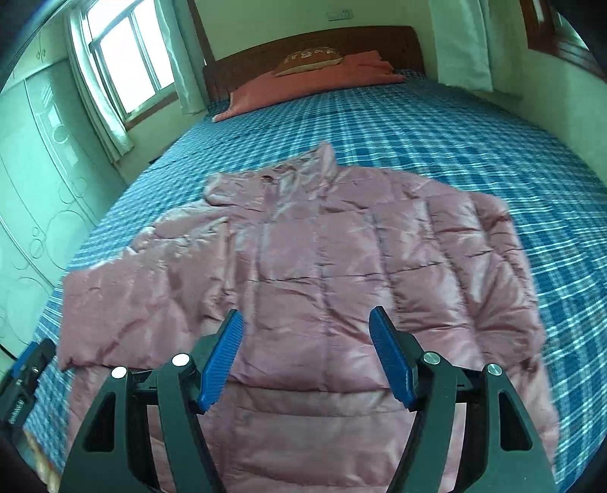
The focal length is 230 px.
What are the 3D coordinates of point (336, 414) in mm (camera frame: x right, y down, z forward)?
(17, 96, 114)

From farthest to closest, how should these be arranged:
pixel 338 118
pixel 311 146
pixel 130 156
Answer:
1. pixel 130 156
2. pixel 338 118
3. pixel 311 146

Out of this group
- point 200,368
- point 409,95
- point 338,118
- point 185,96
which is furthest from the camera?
point 185,96

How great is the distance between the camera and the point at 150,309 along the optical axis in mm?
198

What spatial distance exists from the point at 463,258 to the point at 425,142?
0.939ft

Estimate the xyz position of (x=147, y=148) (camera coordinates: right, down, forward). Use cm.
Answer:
(-146.5, -96.7, 159.6)

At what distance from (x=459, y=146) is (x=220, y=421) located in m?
0.491

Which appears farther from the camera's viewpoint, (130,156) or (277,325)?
(130,156)

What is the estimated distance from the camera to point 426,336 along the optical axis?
13.4cm

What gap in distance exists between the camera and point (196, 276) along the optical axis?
218mm

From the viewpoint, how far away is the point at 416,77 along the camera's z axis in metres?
0.917

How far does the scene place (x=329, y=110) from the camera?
1.960ft

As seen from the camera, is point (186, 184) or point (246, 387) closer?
point (246, 387)

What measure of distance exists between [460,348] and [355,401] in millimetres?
77

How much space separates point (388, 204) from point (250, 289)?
6.26 inches

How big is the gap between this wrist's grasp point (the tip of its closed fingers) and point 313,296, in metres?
0.048

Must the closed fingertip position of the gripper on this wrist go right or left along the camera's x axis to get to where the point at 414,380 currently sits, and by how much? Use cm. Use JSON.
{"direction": "right", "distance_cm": 3.4}

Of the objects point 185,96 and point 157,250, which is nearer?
point 157,250

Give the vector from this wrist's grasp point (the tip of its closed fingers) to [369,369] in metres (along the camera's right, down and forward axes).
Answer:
(0.037, 0.035, 0.000)

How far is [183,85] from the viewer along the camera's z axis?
3.556 ft

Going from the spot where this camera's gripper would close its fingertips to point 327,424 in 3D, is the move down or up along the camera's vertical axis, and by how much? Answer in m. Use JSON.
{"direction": "down", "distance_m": 0.065}

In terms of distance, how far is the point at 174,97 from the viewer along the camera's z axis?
1.309 m

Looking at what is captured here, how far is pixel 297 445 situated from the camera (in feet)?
0.343

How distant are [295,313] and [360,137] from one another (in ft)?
1.212

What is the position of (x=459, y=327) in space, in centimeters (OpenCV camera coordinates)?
(10.4, 5.0, 12.9)

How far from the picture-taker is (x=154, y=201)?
0.472 meters

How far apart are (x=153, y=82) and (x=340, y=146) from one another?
2.094 metres
